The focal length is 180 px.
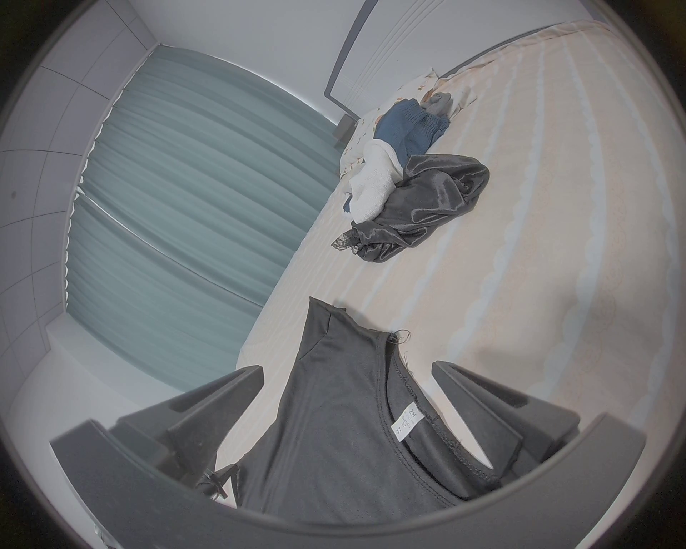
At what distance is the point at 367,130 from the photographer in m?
0.67

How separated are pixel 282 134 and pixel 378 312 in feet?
5.35

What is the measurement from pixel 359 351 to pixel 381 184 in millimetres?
257

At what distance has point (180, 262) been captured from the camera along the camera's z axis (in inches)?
50.19

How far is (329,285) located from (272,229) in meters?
1.21

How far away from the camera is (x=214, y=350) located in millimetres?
1617

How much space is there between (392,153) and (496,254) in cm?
24.9

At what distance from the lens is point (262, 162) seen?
1.27 m

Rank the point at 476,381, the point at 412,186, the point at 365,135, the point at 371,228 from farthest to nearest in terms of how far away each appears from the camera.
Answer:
the point at 365,135
the point at 371,228
the point at 412,186
the point at 476,381

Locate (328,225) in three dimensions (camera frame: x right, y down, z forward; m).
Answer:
(-0.060, -0.211, 0.783)

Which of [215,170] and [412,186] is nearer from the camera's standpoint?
[412,186]

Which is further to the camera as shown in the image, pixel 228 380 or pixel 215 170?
pixel 215 170

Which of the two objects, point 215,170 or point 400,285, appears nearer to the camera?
point 400,285

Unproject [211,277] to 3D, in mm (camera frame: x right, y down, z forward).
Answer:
(-1134, 28, 1408)

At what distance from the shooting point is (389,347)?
19.4 cm

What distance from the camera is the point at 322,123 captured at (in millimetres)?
1306

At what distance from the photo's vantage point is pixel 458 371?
0.07 meters

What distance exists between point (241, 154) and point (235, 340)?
168.7cm

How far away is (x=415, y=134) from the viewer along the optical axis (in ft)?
1.06

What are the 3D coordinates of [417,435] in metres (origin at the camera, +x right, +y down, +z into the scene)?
(0.061, 0.131, 0.116)

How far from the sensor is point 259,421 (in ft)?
1.28

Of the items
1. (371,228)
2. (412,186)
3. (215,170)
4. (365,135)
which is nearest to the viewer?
(412,186)

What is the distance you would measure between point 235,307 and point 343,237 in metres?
1.61
